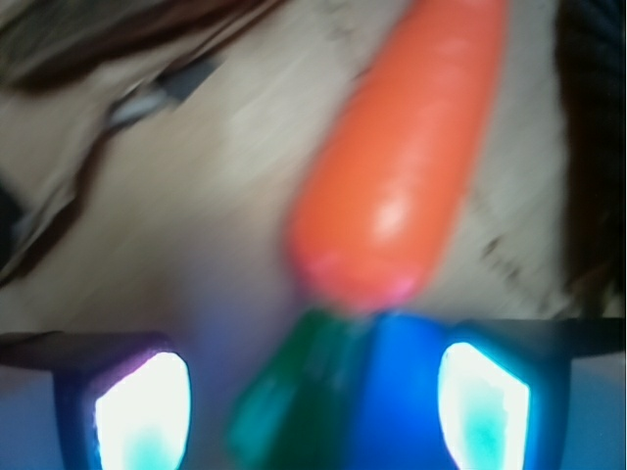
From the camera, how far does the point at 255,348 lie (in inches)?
3.43

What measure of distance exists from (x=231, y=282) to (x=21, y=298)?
55mm

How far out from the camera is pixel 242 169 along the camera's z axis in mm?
86

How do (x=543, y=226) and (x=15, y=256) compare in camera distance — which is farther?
(x=543, y=226)

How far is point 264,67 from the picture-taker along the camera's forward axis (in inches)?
3.39

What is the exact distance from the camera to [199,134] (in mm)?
84

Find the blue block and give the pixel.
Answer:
(408, 393)

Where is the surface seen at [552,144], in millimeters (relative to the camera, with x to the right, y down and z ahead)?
(84, -32, 101)

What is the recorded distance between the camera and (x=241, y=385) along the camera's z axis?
8.6 centimetres

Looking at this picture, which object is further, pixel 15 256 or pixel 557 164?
pixel 557 164

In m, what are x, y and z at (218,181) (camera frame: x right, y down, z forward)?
(-0.021, -0.015, 0.085)

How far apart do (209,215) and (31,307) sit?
0.170 feet

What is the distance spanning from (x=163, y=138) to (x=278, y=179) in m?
0.03

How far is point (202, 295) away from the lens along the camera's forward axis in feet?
0.28

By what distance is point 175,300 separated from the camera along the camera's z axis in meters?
0.08

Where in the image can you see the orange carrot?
[402,157]

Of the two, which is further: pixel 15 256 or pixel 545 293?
pixel 545 293

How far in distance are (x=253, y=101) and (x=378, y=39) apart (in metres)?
0.04

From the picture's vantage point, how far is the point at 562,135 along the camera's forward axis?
101 mm
